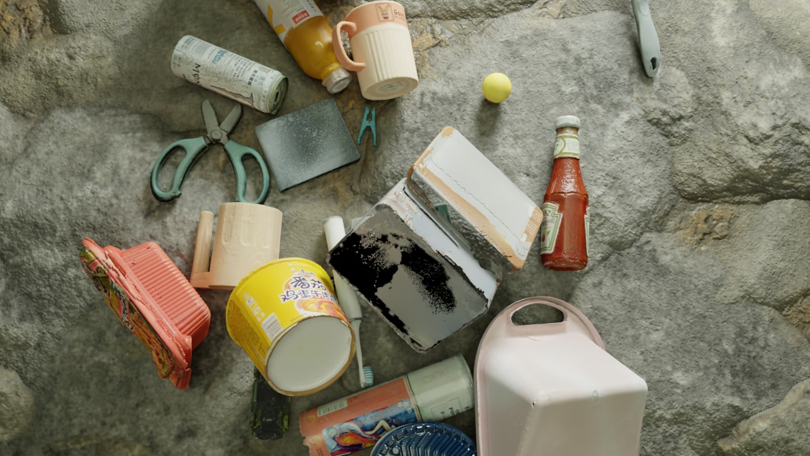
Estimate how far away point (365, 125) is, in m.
0.795
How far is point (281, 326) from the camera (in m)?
0.622
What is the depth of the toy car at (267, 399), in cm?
73.3
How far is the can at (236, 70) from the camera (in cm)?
78.2
